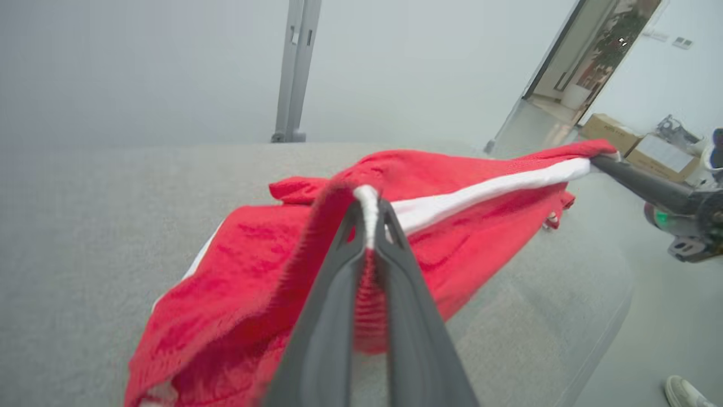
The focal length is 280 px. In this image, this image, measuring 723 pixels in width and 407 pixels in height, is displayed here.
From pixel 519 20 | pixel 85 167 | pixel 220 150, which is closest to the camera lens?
pixel 85 167

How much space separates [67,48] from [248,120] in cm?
33.5

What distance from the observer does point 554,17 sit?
0.92 meters

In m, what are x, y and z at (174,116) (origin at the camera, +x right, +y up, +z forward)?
(-0.403, 0.174, 0.583)

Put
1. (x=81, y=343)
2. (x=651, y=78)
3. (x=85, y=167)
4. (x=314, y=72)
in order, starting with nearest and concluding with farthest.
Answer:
(x=81, y=343) → (x=85, y=167) → (x=314, y=72) → (x=651, y=78)

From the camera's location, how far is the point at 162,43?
48.8 centimetres

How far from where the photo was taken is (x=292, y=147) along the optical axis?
42.1cm

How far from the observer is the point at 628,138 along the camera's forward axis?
8.786 ft

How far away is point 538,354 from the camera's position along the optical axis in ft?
0.93

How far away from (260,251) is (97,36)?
508 mm

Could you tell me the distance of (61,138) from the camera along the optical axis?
1.623 ft

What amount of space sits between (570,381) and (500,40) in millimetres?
961

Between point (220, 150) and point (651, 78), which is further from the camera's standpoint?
point (651, 78)

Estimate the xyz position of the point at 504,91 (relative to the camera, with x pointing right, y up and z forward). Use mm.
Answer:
(555, 412, 1066)

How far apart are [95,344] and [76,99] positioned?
1.752 ft

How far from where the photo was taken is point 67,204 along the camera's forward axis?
0.771 feet

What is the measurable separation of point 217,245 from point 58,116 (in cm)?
53.2

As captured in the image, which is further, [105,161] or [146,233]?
[105,161]

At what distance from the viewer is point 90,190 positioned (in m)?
0.26

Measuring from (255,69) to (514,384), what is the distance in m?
0.69

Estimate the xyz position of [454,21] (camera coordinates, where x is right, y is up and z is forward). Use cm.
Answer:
(26.0, 49.4, 76.3)

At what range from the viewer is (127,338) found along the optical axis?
177 mm

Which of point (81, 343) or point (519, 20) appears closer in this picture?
point (81, 343)
